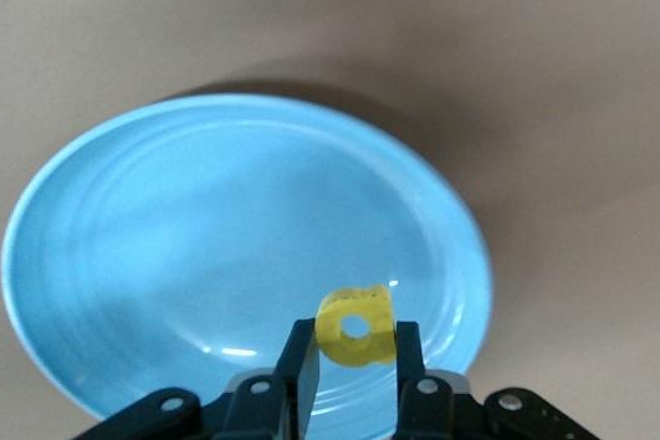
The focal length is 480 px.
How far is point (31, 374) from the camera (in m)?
0.241
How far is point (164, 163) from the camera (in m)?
0.189
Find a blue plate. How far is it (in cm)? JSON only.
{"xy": [195, 225], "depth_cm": 20.4}
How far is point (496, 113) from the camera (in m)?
0.197
